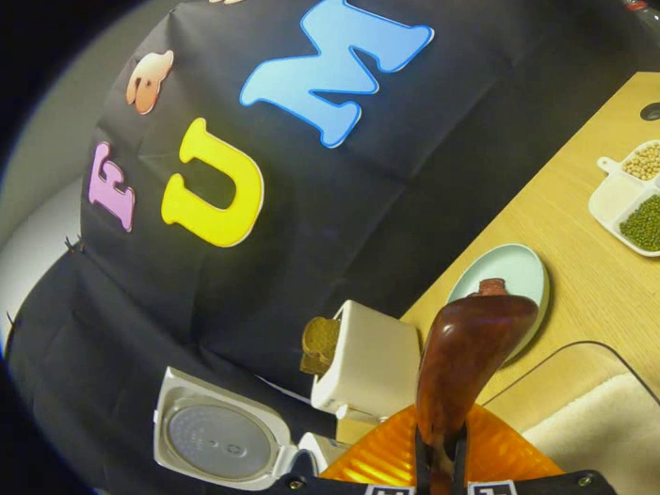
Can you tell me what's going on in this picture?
A gripper holds a glossy dark brown object near a wooden table with kitchen items and food, beside a black cloth decorated with colourful letters.

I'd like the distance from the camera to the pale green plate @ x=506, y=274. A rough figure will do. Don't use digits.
fifteen inches

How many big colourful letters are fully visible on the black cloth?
Three letters.

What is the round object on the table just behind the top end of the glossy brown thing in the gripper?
It is a pale green plate.

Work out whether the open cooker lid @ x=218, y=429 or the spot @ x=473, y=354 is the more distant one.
the open cooker lid

